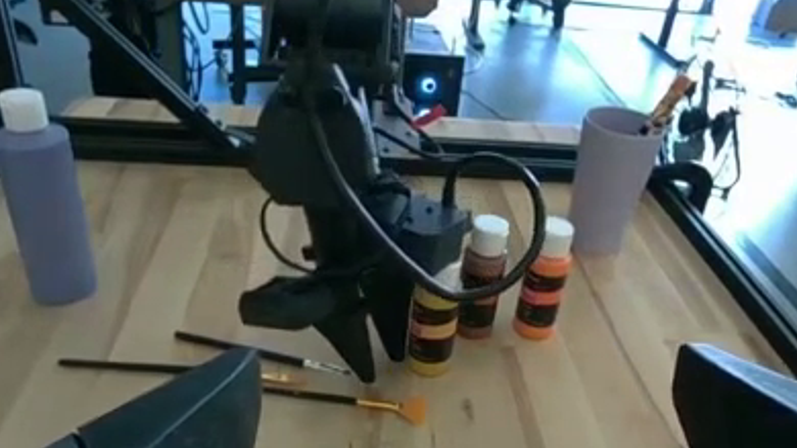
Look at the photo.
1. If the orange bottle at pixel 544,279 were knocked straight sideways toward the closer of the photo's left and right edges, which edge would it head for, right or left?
right
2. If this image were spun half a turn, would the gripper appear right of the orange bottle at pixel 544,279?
yes
